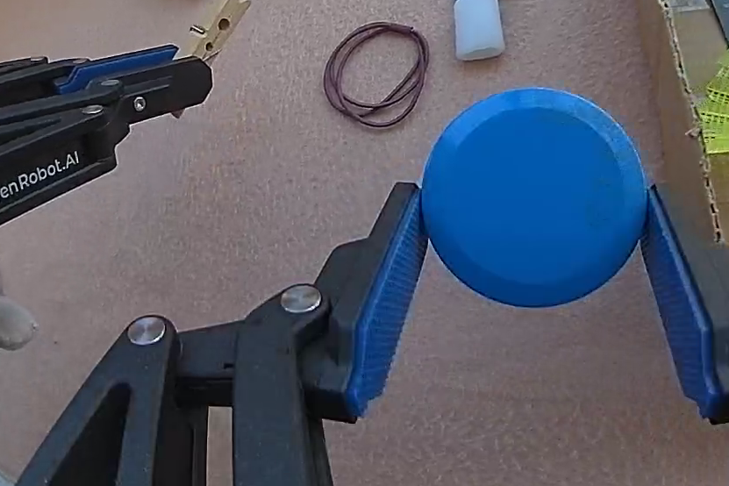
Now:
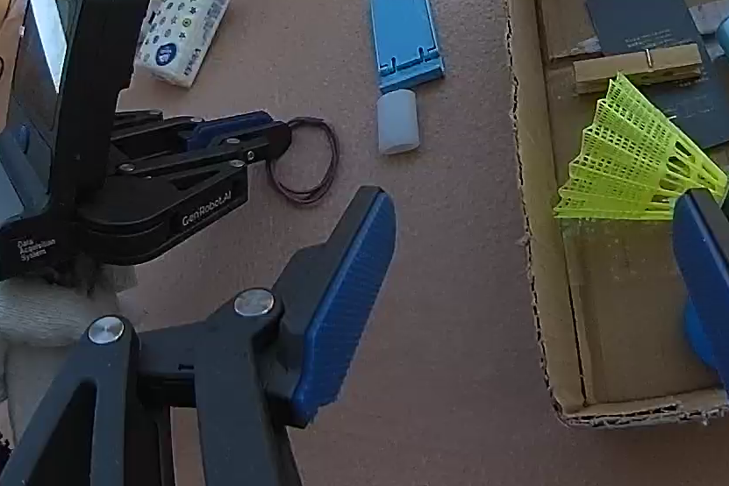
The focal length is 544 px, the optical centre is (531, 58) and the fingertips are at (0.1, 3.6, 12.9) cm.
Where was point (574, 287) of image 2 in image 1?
[715, 203]
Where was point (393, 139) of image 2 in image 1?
[474, 43]
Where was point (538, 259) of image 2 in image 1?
[673, 173]
